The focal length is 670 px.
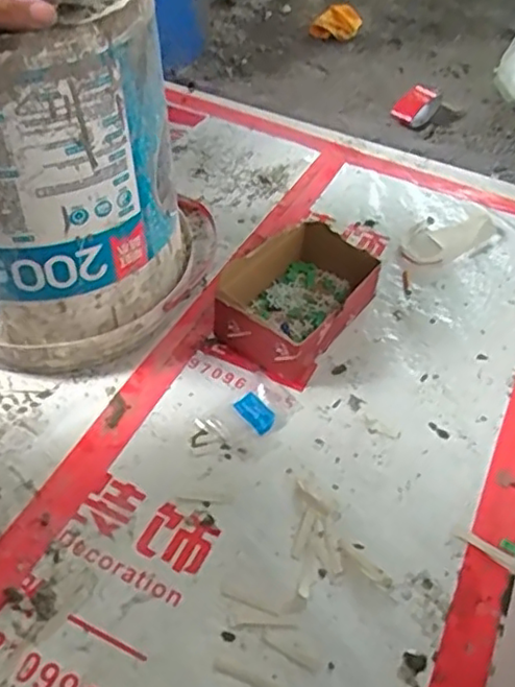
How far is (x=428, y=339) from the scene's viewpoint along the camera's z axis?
821 millimetres

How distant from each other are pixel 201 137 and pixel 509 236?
519 millimetres

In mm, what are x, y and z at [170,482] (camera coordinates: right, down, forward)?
(-86, 137, 680)

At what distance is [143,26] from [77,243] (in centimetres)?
20.9

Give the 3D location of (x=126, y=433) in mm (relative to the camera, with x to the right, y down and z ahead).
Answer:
(-137, 94, 720)

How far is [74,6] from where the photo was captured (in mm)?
560

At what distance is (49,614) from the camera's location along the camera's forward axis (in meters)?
0.590

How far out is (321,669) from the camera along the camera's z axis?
56.4 centimetres

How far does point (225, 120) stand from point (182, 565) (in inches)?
30.50

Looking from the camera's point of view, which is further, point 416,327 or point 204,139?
point 204,139

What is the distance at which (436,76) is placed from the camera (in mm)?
1355

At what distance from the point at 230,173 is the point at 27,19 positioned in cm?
54.3

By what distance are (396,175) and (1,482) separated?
73.7cm

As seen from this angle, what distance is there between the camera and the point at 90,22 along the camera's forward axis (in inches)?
21.22

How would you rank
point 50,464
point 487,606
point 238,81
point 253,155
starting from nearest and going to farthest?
1. point 487,606
2. point 50,464
3. point 253,155
4. point 238,81

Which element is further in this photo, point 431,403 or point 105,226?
point 431,403

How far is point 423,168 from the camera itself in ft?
3.498

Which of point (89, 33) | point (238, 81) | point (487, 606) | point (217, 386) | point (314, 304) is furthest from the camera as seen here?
point (238, 81)

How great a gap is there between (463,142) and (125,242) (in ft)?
2.523

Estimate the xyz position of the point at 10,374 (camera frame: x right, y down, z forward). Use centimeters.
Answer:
(-27.2, 3.3, 76.1)

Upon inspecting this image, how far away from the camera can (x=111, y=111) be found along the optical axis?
0.592m

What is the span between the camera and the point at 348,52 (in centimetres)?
145.4

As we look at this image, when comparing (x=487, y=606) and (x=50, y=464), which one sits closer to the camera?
(x=487, y=606)
